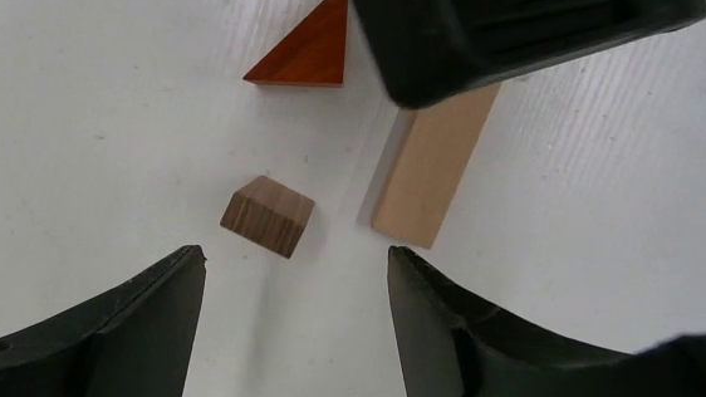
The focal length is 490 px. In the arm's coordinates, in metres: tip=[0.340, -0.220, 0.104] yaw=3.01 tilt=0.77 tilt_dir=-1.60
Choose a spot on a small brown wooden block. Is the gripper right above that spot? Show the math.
Small brown wooden block: at (266, 212)
Spot straight below the gripper: (304, 236)
Error right in the image: about -0.014 m
Error up in the image: about 0.009 m
Image right, in the arm's axes = (cos(yaw), sin(yaw)) = (cos(3.01), sin(3.01)) = (-0.991, 0.131)
Image up, in the arm's axes = (-sin(yaw), cos(yaw)) = (-0.131, -0.991)
Move = error right * image right + error up * image up = -0.014 * (-0.991, 0.131) + 0.009 * (-0.131, -0.991) = (0.013, -0.011) m
New position = tip + move = (0.340, -0.220) + (0.013, -0.011) = (0.353, -0.231) m
Length of the move = sqrt(0.013^2 + (-0.011)^2) = 0.017 m
Lined up (within 0.02 m)? 0.017 < 0.02, so yes
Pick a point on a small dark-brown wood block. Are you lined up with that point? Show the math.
Small dark-brown wood block: at (309, 58)
Spot straight below the gripper: (304, 236)
Error right in the image: about -0.001 m
Error up in the image: about 0.068 m
Image right, in the arm's axes = (cos(yaw), sin(yaw)) = (cos(3.01), sin(3.01)) = (-0.991, 0.131)
Image up, in the arm's axes = (-sin(yaw), cos(yaw)) = (-0.131, -0.991)
Move = error right * image right + error up * image up = -0.001 * (-0.991, 0.131) + 0.068 * (-0.131, -0.991) = (-0.008, -0.068) m
New position = tip + move = (0.340, -0.220) + (-0.008, -0.068) = (0.332, -0.288) m
Length of the move = sqrt((-0.008)^2 + (-0.068)^2) = 0.068 m
Lined up (within 0.02 m)? 0.068 >= 0.02, so no
